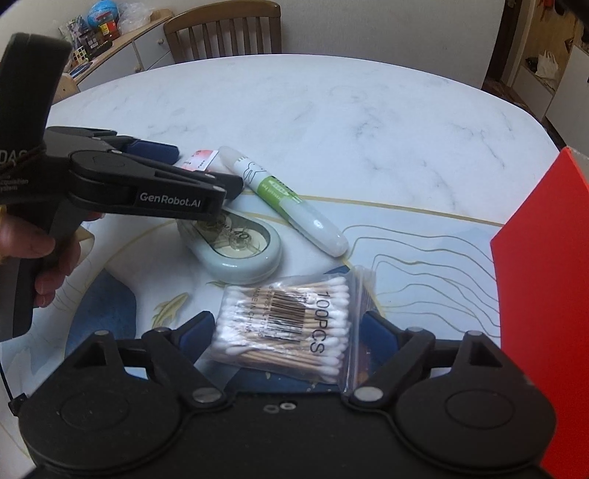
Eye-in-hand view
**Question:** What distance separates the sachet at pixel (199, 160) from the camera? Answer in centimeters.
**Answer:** 19.8 centimeters

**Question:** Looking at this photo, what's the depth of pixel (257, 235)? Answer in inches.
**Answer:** 6.7 inches

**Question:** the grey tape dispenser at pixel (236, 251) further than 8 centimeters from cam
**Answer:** yes

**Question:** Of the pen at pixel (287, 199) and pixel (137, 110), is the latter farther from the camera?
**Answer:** yes

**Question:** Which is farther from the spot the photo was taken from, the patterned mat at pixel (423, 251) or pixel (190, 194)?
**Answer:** the patterned mat at pixel (423, 251)

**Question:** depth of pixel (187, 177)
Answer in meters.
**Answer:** 0.147 meters

